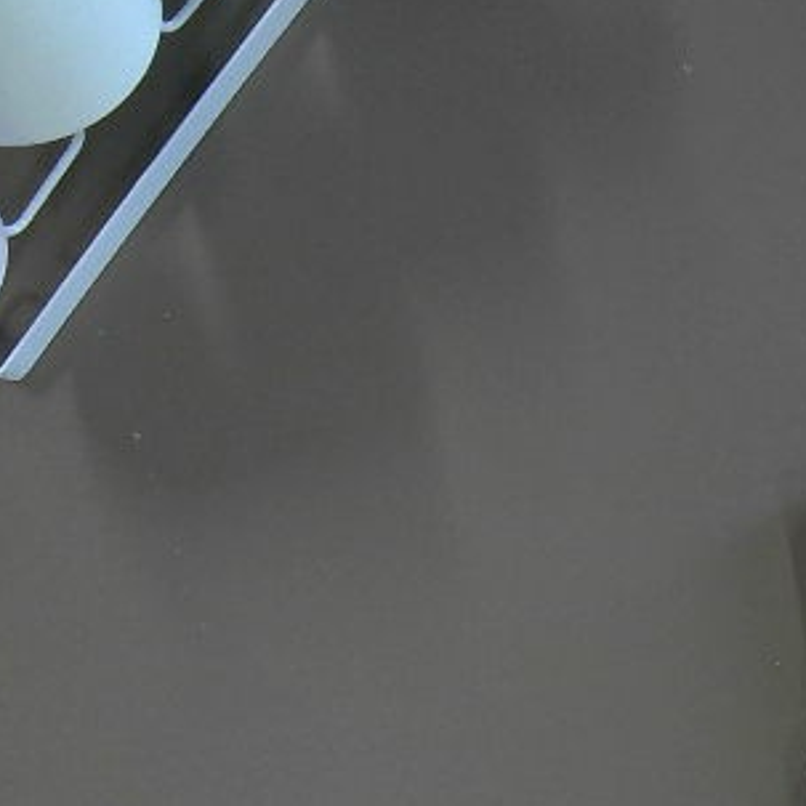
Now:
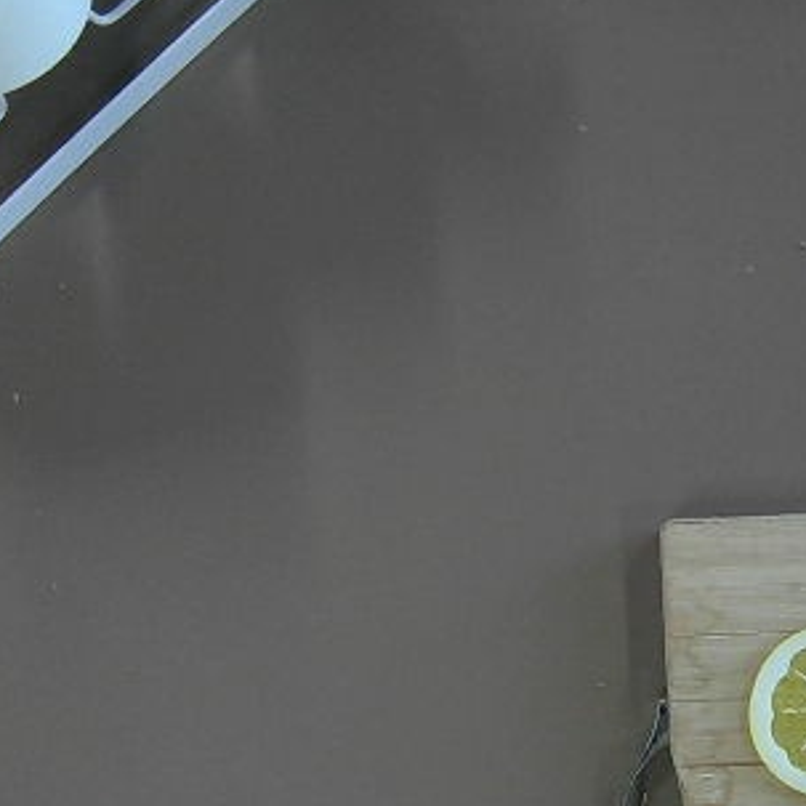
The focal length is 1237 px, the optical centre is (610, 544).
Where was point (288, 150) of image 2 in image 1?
[378, 137]
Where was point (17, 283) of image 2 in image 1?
[121, 317]
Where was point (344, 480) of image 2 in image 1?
[483, 480]
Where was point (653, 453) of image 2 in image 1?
[805, 411]
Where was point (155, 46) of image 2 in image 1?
[226, 45]
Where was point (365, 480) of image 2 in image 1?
[505, 477]
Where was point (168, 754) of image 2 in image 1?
[342, 782]
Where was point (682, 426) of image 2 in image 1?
out of view
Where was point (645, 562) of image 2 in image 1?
out of view
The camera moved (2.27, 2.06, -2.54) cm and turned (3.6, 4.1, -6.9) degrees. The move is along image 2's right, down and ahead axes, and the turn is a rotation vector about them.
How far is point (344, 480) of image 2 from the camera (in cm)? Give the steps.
Match in image 1: (483, 480)
Lens distortion: small
Corrected for the turn = (483, 480) rotated by (-3.6, -4.1, 6.9) degrees = (397, 537)
Parallax in y = 537 - 480 = 57 px
Pixels from centre = 537 - 544 = -7 px
Depth = (focal length * move down - pixels from centre * move ahead) / parallax = (1237 * 2.06 - (-7) * (-2.54)) / 57 = (2548.22 - 17.78) / 57 = 2530.44 / 57 = 44.4 cm
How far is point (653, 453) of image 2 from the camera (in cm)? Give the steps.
Match in image 1: (805, 411)
Lens distortion: small
Corrected for the turn = (805, 411) rotated by (-3.6, -4.1, 6.9) degrees = (724, 509)
Parallax in x = 724 - 653 = 71 px
Pixels from centre = 724 - 610 = 114 px
Depth = (focal length * move right - pixels from centre * move ahead) / parallax = (1237 * 2.27 - 114 * (-2.54)) / 71 = (2807.99 - (-289.56)) / 71 = 3097.55 / 71 = 43.6 cm
